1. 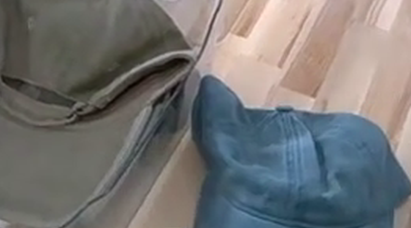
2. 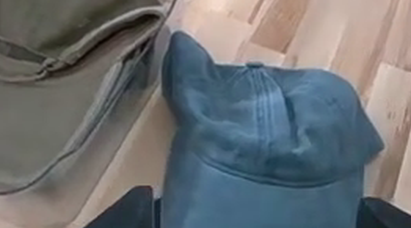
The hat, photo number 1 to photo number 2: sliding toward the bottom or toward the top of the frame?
toward the top

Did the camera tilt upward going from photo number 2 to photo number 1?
yes

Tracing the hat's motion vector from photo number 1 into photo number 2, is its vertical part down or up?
up

